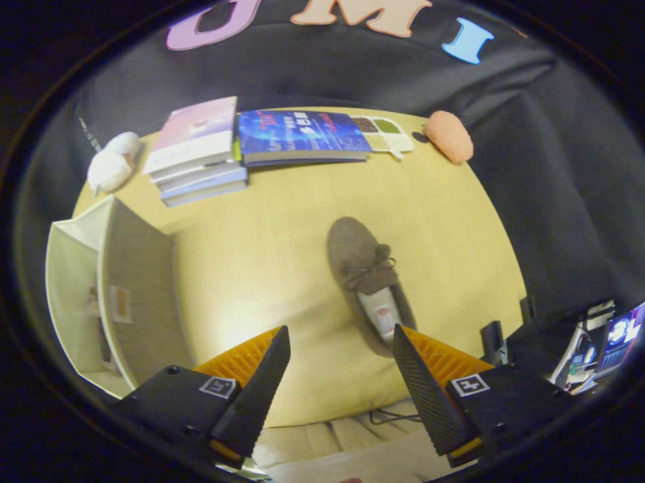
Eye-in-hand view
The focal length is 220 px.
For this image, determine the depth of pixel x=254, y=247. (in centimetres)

The depth is 34.0 centimetres.

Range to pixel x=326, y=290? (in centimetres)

About 32.4 centimetres from the camera.

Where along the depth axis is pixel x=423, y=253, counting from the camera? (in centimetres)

Its depth is about 37.5 centimetres.

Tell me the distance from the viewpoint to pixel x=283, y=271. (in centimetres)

32.9 centimetres from the camera.

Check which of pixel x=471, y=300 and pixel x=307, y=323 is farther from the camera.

Pixel x=471, y=300 is deeper.

